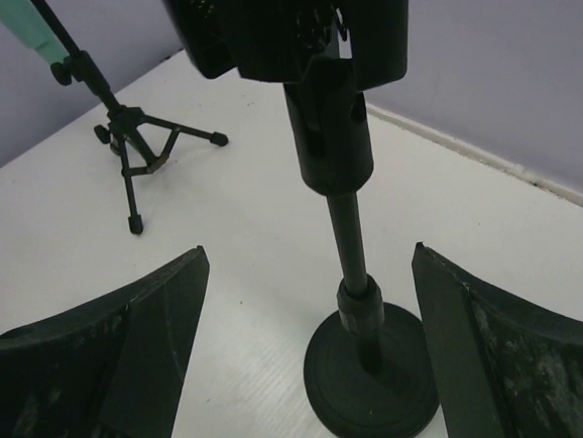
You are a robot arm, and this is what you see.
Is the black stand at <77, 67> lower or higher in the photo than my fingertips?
In the photo, the black stand at <77, 67> appears higher than the fingertips.
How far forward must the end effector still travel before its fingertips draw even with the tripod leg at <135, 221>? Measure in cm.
About 18.7 centimetres, forward only.
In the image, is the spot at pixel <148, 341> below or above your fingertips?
In the image, the spot at pixel <148, 341> is below the fingertips.
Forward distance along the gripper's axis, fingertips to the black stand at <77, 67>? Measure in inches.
10.2 inches from the fingertips.
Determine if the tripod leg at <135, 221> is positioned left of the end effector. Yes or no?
Yes.
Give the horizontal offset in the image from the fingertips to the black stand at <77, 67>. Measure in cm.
Roughly 22.6 centimetres to the left for the black stand at <77, 67>.
